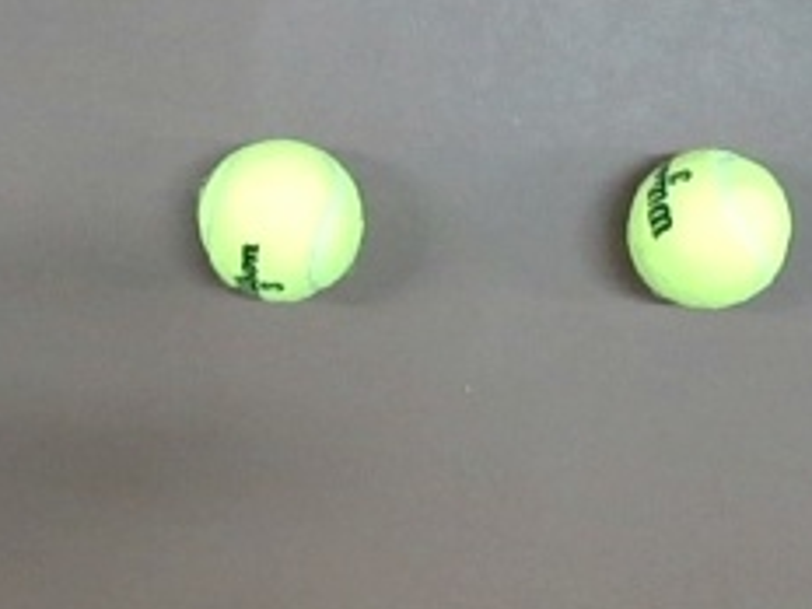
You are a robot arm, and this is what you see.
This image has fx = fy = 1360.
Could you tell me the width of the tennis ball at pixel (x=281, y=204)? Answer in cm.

6.6 cm

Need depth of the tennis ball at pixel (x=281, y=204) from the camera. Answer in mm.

538 mm

